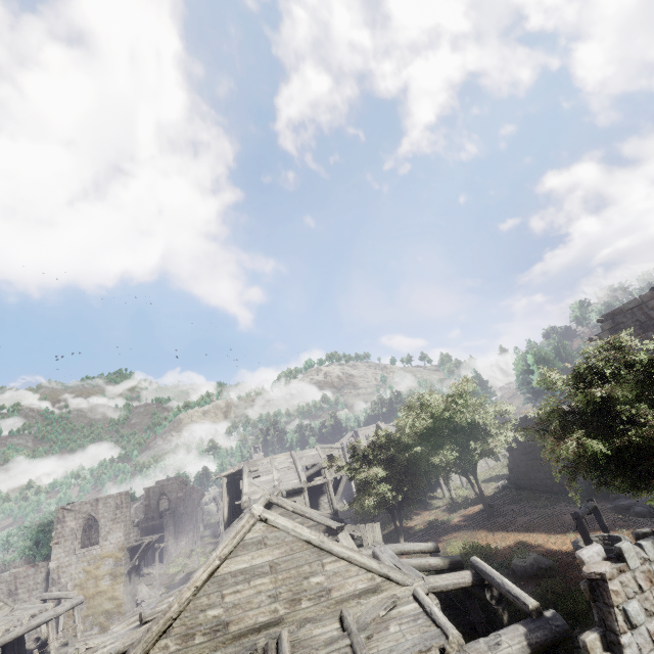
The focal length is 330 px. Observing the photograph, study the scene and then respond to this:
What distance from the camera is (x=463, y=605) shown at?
13.6m

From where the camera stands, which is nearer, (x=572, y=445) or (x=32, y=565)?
(x=572, y=445)

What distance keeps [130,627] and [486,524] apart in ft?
59.7

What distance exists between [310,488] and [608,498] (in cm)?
2221

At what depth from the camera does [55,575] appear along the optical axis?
3002cm

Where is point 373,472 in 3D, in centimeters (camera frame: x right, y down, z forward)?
(290, 907, 2038)

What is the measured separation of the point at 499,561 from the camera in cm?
1499

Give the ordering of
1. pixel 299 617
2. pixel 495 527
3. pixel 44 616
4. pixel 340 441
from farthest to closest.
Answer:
pixel 340 441 → pixel 44 616 → pixel 495 527 → pixel 299 617

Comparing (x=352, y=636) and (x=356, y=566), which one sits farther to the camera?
(x=356, y=566)

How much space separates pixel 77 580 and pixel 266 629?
1312 inches

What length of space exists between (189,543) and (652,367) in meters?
63.3

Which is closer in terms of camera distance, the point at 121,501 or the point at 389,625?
the point at 389,625

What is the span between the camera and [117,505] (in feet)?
109

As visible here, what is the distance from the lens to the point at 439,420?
21.9 metres

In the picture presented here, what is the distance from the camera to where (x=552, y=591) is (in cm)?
1208

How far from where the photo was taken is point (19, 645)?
20.1 metres

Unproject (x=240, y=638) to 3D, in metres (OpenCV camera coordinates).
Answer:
(-2.43, 8.74, 9.19)

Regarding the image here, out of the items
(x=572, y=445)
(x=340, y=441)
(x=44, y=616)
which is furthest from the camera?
(x=340, y=441)

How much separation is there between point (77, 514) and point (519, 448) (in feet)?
134

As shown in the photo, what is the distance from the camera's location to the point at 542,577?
13.0 metres

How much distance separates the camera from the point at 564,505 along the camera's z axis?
18.9 m

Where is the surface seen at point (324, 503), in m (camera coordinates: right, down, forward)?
(-0.24, 16.48, 30.58)

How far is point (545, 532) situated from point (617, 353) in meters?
11.0
